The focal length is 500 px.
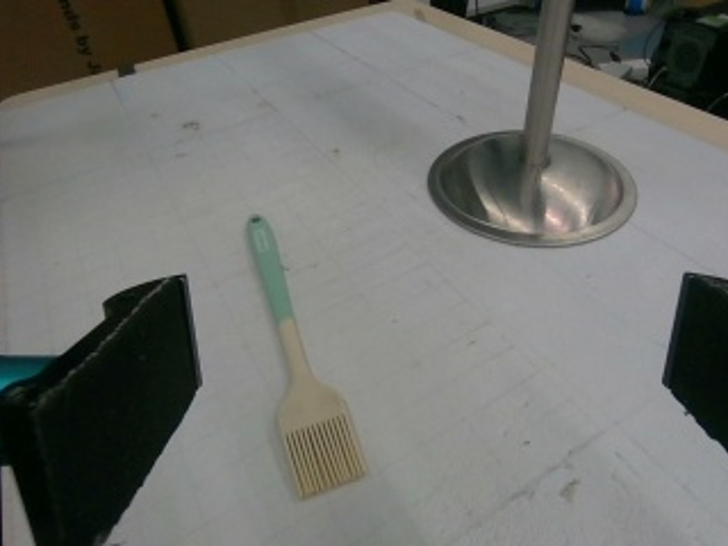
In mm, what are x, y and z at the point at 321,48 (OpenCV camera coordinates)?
(-50, -270, 595)

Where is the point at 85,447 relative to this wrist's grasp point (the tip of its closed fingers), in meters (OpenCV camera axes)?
(-0.046, 0.015, -0.052)

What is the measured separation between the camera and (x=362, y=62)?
555 mm

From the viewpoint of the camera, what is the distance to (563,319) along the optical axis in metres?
0.266

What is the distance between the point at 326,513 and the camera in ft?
0.669

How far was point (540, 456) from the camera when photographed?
0.212 m

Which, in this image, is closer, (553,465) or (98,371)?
(98,371)

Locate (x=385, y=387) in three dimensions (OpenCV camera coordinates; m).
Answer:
(0.011, 0.057, 0.245)

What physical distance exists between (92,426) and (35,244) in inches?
14.09

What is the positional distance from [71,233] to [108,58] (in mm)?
1704

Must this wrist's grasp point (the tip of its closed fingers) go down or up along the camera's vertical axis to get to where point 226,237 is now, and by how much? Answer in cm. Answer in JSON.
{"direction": "up", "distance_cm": 3.1}

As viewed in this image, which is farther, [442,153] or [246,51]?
[246,51]

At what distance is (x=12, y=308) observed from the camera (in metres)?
0.310

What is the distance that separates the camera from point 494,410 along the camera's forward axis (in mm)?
230

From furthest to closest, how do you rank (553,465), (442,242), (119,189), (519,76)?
(519,76) > (119,189) > (442,242) > (553,465)

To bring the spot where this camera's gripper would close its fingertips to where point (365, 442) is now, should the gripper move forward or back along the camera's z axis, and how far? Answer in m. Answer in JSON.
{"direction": "forward", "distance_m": 0.113}

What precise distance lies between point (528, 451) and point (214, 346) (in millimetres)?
169

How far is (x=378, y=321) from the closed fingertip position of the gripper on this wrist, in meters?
0.166

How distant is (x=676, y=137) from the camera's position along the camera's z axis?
392mm

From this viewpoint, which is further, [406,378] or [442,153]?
[442,153]

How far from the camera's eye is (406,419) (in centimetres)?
23.1

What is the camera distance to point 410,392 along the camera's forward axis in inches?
9.51

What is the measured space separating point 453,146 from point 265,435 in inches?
10.73

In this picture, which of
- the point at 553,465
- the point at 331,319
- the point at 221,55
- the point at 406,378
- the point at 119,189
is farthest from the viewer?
the point at 221,55

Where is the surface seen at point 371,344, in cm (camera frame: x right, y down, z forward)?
(0.4, 3.8, 26.6)

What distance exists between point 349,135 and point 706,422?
39.2 centimetres

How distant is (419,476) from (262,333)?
0.117 metres
